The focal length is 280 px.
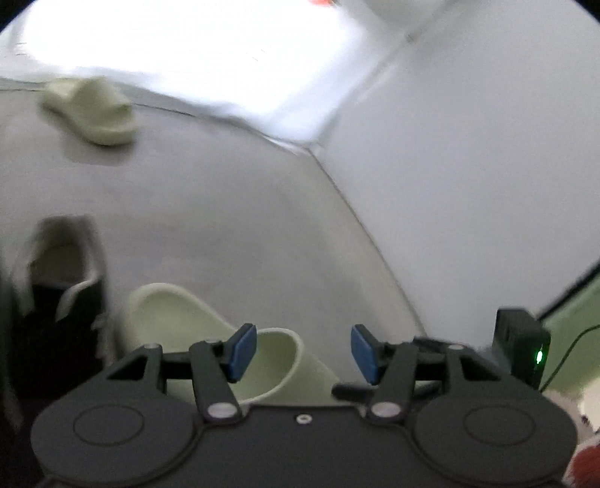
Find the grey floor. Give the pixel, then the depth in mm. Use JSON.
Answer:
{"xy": [232, 210], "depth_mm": 391}

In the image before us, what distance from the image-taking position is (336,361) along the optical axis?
0.332 m

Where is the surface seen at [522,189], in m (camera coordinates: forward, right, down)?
(0.471, 0.490, -0.155)

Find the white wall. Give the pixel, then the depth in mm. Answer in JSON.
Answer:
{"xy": [468, 169], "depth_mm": 547}

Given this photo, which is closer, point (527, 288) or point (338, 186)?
point (527, 288)

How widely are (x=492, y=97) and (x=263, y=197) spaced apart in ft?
1.927

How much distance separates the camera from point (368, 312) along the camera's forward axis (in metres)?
0.439

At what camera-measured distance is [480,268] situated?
21.74 inches

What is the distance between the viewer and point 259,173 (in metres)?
0.508

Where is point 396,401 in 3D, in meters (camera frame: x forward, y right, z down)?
(0.061, 0.023, 0.036)

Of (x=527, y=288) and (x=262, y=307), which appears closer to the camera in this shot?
(x=262, y=307)

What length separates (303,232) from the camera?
464 millimetres

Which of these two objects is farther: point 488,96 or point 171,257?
point 488,96

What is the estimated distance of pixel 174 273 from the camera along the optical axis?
0.271m

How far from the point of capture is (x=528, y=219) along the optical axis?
1.538 ft

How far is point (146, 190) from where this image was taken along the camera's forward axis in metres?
0.311

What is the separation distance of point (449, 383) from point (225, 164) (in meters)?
0.477

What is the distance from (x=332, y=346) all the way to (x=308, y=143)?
0.609 metres

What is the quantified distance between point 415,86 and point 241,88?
1.499ft
